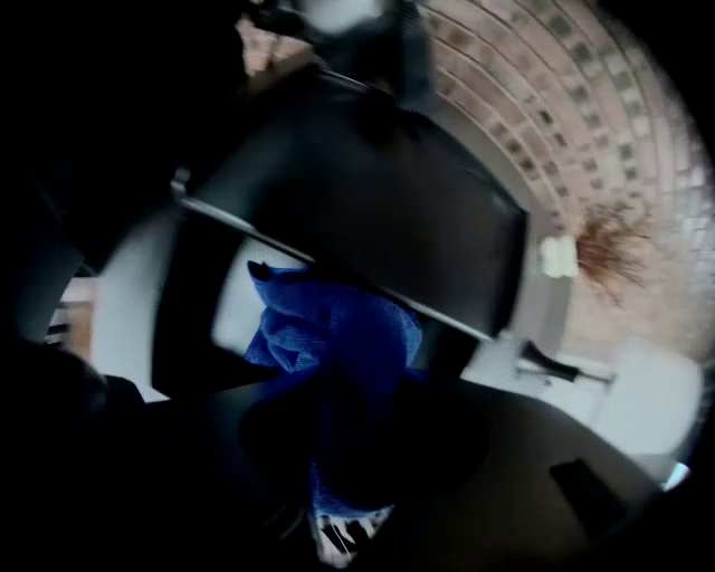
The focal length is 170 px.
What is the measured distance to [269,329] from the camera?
10.7 centimetres

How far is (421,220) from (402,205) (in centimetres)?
1.6

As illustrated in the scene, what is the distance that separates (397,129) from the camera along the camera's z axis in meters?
0.10

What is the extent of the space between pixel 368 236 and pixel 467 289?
0.08 m

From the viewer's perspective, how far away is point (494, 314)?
4.57 inches

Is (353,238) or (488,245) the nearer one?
(353,238)

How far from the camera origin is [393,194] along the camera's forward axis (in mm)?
96

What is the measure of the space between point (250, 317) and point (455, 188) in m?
0.20

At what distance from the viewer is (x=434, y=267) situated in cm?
10.3

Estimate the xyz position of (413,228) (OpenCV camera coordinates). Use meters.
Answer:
(0.034, -0.034, 0.099)

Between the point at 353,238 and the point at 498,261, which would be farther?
the point at 498,261

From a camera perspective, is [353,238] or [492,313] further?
[492,313]

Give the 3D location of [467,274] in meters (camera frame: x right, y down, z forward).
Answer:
(0.079, -0.006, 0.110)

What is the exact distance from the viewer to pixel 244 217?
0.08 m

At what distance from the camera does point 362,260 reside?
0.09m

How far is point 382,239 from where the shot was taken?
3.71 inches

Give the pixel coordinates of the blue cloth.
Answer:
(336,334)

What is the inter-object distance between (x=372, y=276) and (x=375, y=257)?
0.43 inches
